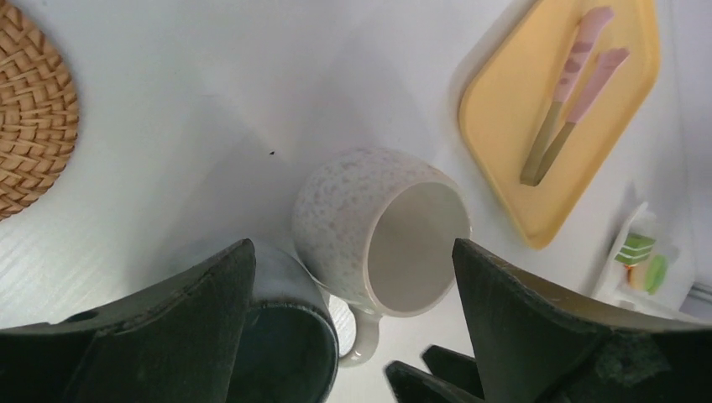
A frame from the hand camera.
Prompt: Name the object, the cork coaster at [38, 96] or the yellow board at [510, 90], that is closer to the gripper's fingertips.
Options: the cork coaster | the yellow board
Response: the cork coaster

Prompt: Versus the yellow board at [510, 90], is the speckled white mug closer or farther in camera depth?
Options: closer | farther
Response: closer

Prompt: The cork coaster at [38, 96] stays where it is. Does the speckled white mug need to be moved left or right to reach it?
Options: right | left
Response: left

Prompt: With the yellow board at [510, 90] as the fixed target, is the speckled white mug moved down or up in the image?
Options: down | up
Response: up

